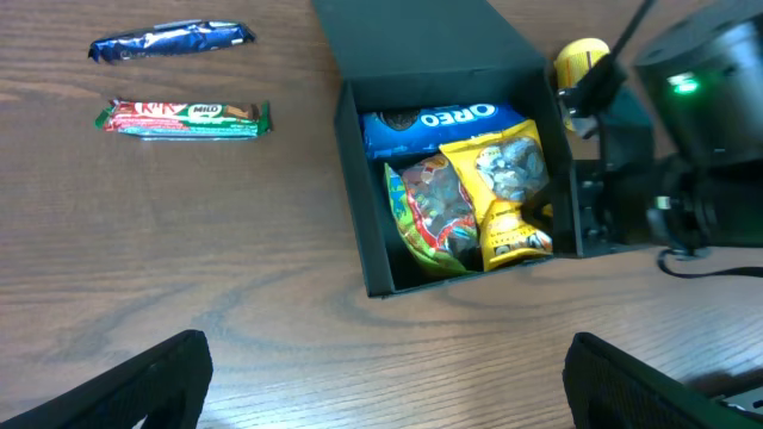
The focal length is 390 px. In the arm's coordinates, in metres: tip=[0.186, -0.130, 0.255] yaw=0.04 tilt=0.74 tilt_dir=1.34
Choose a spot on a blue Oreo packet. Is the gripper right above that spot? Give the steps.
Blue Oreo packet: pixel (401, 131)
Spot straight below the gripper: (311, 323)
Error right in the picture ≈ 0.069 m
Error up in the picture ≈ 0.173 m
Picture right, in the arm's axes = (cos(yaw), sin(yaw)) = (cos(0.04), sin(0.04)) = (0.999, 0.040)
Picture up, in the arm's axes = (-sin(yaw), cos(yaw)) = (-0.040, 0.999)
Move = error right × picture right + error up × picture up = 0.069 × (0.999, 0.040) + 0.173 × (-0.040, 0.999) = (0.062, 0.176) m
Target = tip + move = (0.186, -0.130) + (0.062, 0.176) = (0.248, 0.046) m
Distance to move = √(0.062² + 0.176²) = 0.187 m
Lined up (within 0.02 m)? 0.187 ≥ 0.02, so no
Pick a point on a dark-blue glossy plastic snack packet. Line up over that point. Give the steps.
Dark-blue glossy plastic snack packet: pixel (181, 37)
Spot straight below the gripper: (311, 323)
Error right in the picture ≈ -0.135 m
Error up in the picture ≈ 0.253 m
Picture right, in the arm's axes = (cos(yaw), sin(yaw)) = (cos(0.04), sin(0.04)) = (0.999, 0.040)
Picture up, in the arm's axes = (-sin(yaw), cos(yaw)) = (-0.040, 0.999)
Move = error right × picture right + error up × picture up = -0.135 × (0.999, 0.040) + 0.253 × (-0.040, 0.999) = (-0.145, 0.247) m
Target = tip + move = (0.186, -0.130) + (-0.145, 0.247) = (0.041, 0.117) m
Distance to move = √((-0.145)² + 0.247²) = 0.286 m
Already lined up (within 0.02 m)? 0.286 ≥ 0.02, so no
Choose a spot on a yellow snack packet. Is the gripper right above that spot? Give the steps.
Yellow snack packet: pixel (496, 160)
Spot straight below the gripper: (311, 323)
Error right in the picture ≈ 0.157 m
Error up in the picture ≈ 0.150 m
Picture right, in the arm's axes = (cos(yaw), sin(yaw)) = (cos(0.04), sin(0.04)) = (0.999, 0.040)
Picture up, in the arm's axes = (-sin(yaw), cos(yaw)) = (-0.040, 0.999)
Move = error right × picture right + error up × picture up = 0.157 × (0.999, 0.040) + 0.150 × (-0.040, 0.999) = (0.151, 0.156) m
Target = tip + move = (0.186, -0.130) + (0.151, 0.156) = (0.337, 0.026) m
Distance to move = √(0.151² + 0.156²) = 0.217 m
Lined up (within 0.02 m)? 0.217 ≥ 0.02, so no
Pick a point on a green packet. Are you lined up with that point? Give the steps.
Green packet: pixel (152, 120)
Spot straight below the gripper: (311, 323)
Error right in the picture ≈ -0.146 m
Error up in the picture ≈ 0.167 m
Picture right, in the arm's axes = (cos(yaw), sin(yaw)) = (cos(0.04), sin(0.04)) = (0.999, 0.040)
Picture up, in the arm's axes = (-sin(yaw), cos(yaw)) = (-0.040, 0.999)
Move = error right × picture right + error up × picture up = -0.146 × (0.999, 0.040) + 0.167 × (-0.040, 0.999) = (-0.153, 0.161) m
Target = tip + move = (0.186, -0.130) + (-0.153, 0.161) = (0.033, 0.031) m
Distance to move = √((-0.153)² + 0.161²) = 0.222 m
Lined up (within 0.02 m)? 0.222 ≥ 0.02, so no
